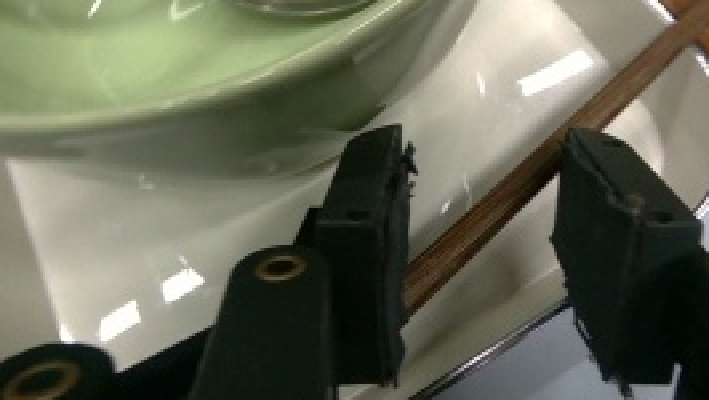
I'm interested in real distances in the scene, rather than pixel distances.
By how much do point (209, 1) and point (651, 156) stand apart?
109 mm

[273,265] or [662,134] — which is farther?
[662,134]

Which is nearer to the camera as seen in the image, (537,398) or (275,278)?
(275,278)

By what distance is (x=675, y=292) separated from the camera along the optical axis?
6.9 centimetres

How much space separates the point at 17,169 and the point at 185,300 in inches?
2.09

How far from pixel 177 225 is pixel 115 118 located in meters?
0.070

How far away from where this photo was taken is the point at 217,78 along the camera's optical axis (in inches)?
5.25

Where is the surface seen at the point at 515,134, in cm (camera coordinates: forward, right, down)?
(12.8, 3.7, -1.5)

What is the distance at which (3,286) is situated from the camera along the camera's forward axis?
4.92 inches

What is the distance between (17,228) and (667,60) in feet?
0.474

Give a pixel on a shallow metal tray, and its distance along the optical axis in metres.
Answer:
(531,38), 0.135 metres

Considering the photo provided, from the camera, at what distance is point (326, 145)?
87mm

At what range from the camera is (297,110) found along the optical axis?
2.95 inches

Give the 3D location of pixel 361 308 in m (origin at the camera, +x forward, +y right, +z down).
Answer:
(0.075, 0.001, 0.014)

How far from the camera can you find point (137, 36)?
140 millimetres

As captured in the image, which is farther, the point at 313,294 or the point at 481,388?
the point at 481,388

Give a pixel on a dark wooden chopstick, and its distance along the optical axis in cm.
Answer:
(689, 20), 11.3 cm

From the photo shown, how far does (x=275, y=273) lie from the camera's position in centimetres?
7.3

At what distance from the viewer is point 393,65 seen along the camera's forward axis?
7.9cm
